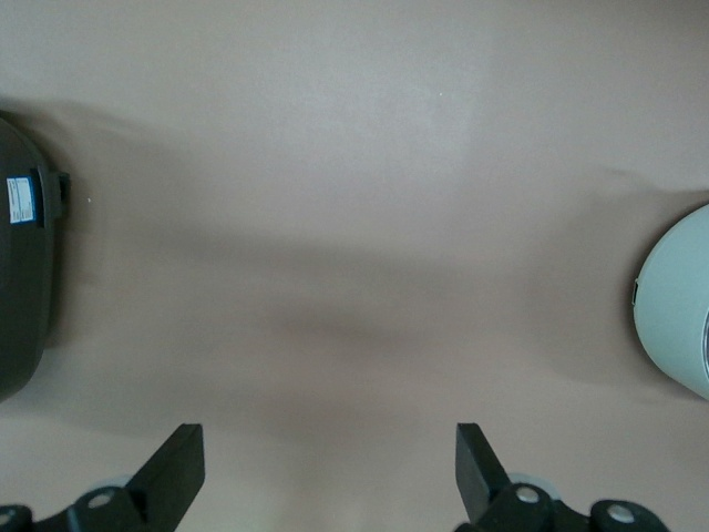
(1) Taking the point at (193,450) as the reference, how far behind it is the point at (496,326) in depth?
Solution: 0.406 meters.
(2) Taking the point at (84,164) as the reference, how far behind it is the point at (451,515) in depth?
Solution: 0.105 meters.
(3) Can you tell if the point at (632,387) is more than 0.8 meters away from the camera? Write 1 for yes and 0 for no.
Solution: 0
